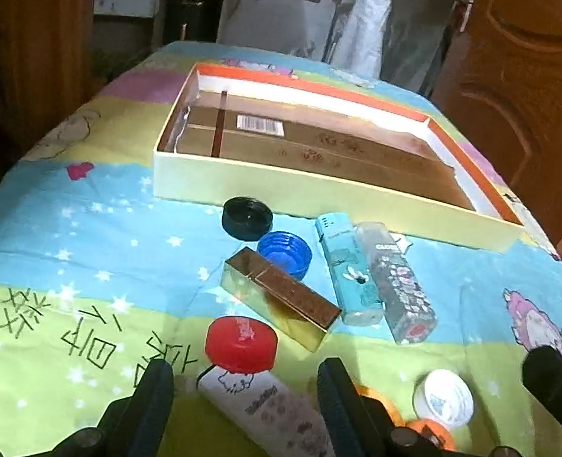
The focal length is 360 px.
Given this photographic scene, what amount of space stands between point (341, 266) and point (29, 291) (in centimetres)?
16.7

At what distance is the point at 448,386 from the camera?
0.498 ft

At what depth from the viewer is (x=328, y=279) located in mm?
203

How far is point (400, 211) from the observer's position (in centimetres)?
24.5

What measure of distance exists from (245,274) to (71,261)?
0.301 feet

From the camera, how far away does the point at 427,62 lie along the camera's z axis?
4.654 ft

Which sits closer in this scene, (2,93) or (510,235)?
(2,93)

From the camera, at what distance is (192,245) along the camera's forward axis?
197 mm

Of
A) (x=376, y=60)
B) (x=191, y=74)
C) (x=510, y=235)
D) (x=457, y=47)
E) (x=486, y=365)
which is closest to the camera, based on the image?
(x=486, y=365)

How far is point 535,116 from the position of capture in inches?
26.38

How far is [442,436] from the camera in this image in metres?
0.129

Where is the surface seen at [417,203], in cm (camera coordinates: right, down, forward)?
(9.5, -1.9, 24.0)

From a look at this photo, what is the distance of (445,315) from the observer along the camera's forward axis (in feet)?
0.669

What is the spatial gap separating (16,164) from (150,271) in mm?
158

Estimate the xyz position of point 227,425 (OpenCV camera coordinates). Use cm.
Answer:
(-2.0, 7.6, 12.5)

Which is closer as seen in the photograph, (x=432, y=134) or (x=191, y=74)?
(x=191, y=74)

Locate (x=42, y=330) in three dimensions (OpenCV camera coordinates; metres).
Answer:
(-0.106, 0.043, 0.131)

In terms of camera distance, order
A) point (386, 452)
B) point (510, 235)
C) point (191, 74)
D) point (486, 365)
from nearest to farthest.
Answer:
1. point (386, 452)
2. point (486, 365)
3. point (510, 235)
4. point (191, 74)

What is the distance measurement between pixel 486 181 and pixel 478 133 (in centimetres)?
72.9

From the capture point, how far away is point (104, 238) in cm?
18.4

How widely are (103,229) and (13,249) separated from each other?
5.4cm

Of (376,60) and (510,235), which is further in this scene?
(376,60)

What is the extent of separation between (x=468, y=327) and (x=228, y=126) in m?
0.244
